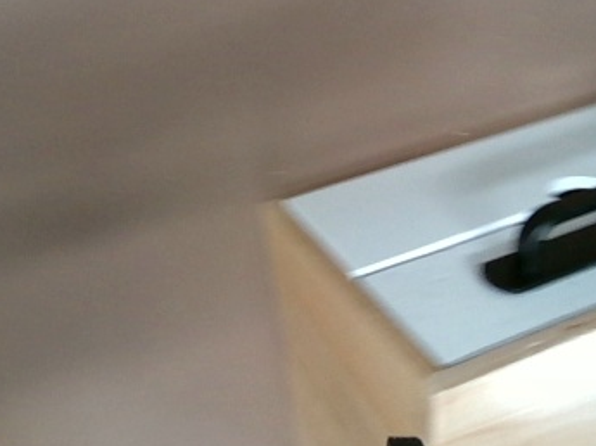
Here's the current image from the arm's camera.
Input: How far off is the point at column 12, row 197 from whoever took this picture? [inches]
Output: 15.3 in.
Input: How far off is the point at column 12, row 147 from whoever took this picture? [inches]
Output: 14.8 in.
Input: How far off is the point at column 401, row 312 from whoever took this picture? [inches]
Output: 13.9 in.
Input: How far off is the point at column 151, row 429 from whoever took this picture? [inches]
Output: 20.0 in.
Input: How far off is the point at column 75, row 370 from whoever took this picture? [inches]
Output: 18.0 in.
